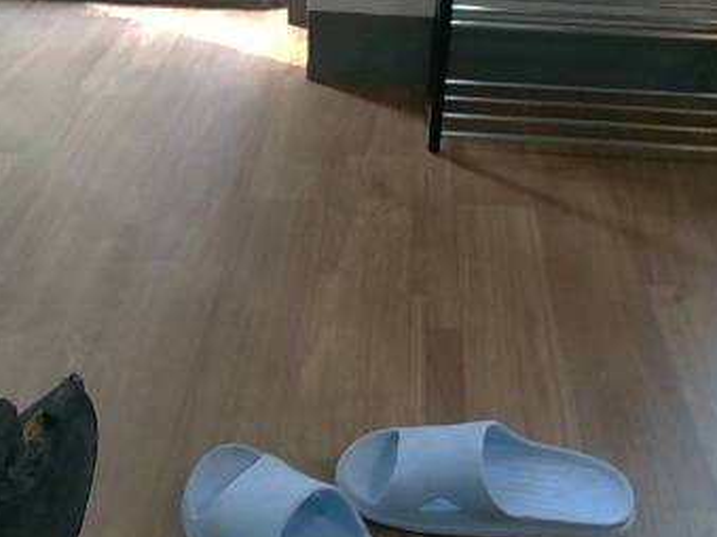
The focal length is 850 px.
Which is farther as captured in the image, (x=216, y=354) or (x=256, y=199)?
(x=256, y=199)

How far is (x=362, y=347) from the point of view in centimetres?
85.5

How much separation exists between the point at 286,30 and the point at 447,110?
461mm

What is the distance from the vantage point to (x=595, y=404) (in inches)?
31.53

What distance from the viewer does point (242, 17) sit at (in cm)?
166.6

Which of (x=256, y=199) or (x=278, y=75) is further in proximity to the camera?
(x=278, y=75)

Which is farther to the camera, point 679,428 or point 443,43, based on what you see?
point 443,43

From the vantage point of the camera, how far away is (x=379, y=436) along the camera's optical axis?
28.12 inches

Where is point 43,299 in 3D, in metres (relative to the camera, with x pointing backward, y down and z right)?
(-0.906, 0.032, -0.339)

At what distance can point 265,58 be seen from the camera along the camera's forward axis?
1.497 metres

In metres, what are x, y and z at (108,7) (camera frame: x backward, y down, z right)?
(-1.710, -0.538, -0.514)

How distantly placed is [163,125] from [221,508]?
29.94 inches

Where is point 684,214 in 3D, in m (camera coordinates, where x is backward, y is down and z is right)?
(-1.084, -0.070, 0.419)

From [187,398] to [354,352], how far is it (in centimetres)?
17.1

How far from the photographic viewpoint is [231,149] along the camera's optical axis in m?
1.206

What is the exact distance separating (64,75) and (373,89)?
20.64 inches

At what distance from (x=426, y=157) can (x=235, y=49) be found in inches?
20.35

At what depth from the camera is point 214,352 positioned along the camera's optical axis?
846 mm

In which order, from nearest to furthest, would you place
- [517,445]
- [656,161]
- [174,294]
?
[517,445]
[174,294]
[656,161]

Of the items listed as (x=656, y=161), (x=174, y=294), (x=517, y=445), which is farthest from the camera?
(x=656, y=161)

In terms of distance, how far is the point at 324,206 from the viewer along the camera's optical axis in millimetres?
1077

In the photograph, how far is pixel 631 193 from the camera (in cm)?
112.9

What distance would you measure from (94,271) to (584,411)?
54.6cm
